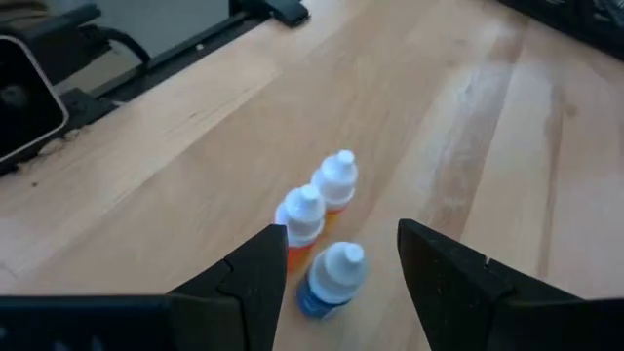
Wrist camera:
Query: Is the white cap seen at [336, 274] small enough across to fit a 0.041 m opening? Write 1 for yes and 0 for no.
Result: 1
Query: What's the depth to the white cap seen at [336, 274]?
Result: 0.095 m
